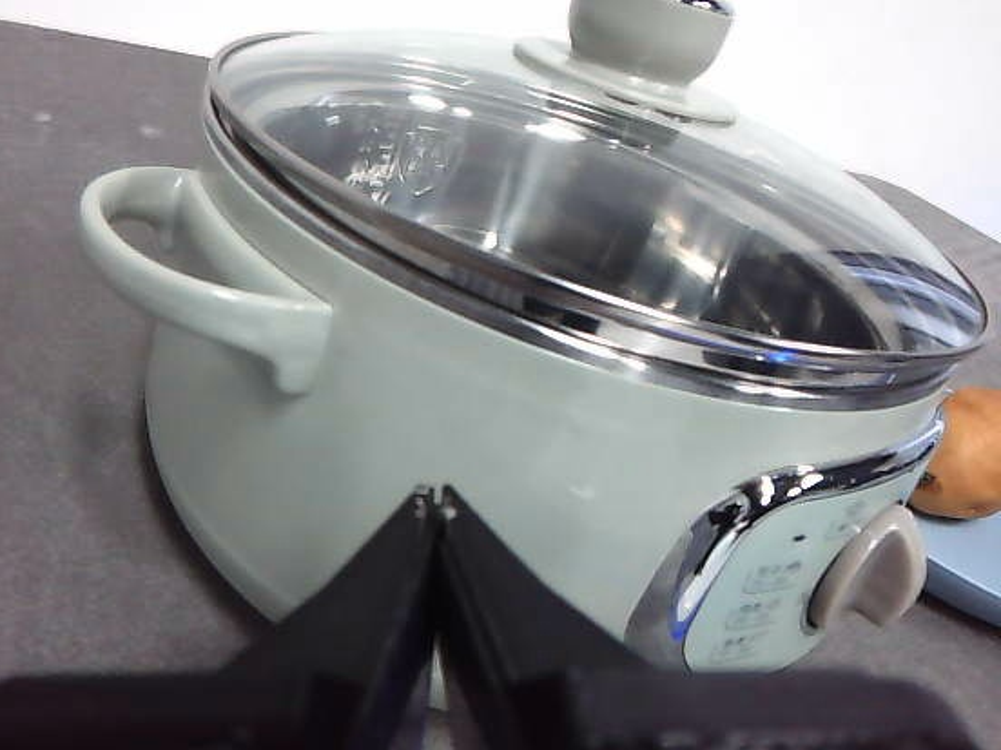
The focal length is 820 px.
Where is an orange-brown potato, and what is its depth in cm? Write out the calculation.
Location: (962, 486)
Endpoints: (955, 392), (955, 517)
Apparent size = 517 − 392 = 125 px
Physical size ≈ 6.2 cm
Depth = focal length × physical size ÷ apparent size = 820 × 6.2 ÷ 125 = 40.7 cm
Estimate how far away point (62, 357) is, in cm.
33.0
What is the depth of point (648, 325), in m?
0.17
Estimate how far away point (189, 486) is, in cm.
24.2
